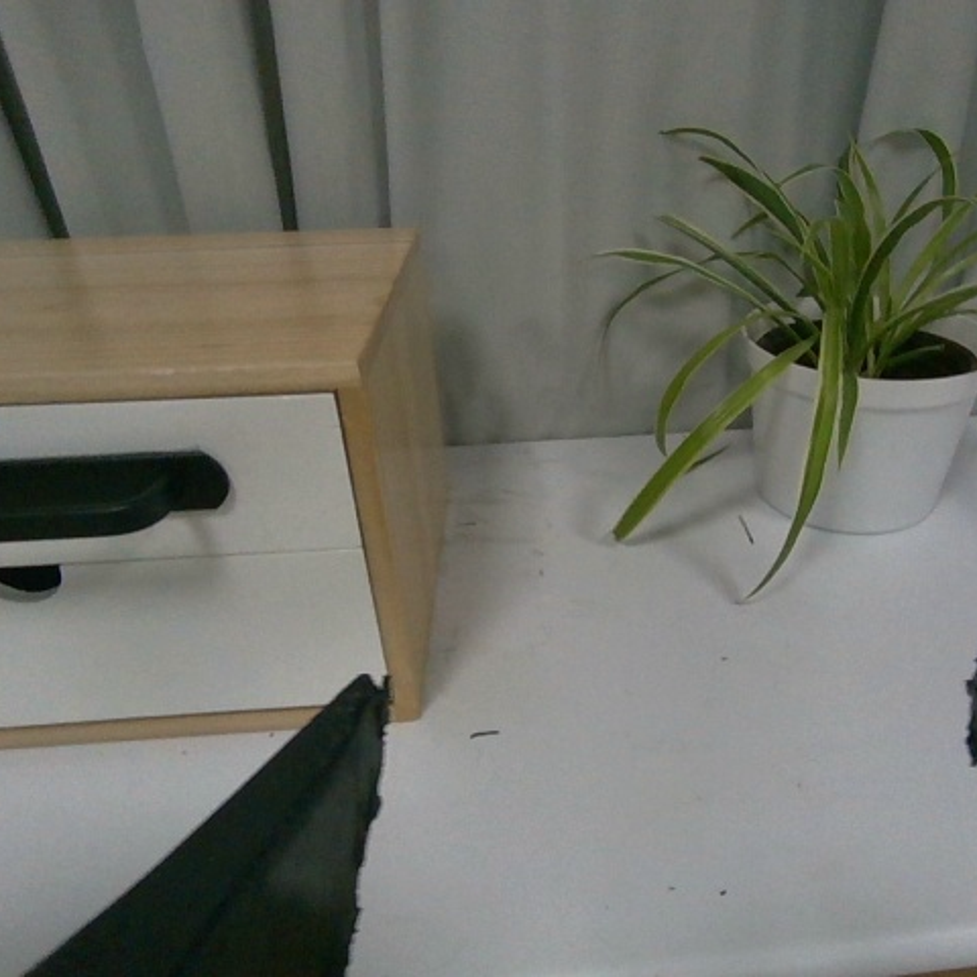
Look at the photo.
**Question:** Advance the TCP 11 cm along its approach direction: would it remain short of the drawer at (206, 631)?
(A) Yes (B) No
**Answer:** A

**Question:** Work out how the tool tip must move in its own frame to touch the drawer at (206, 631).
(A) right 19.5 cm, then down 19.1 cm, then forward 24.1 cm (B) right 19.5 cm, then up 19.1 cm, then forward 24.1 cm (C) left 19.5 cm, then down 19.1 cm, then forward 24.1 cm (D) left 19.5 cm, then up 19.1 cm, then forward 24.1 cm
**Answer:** C

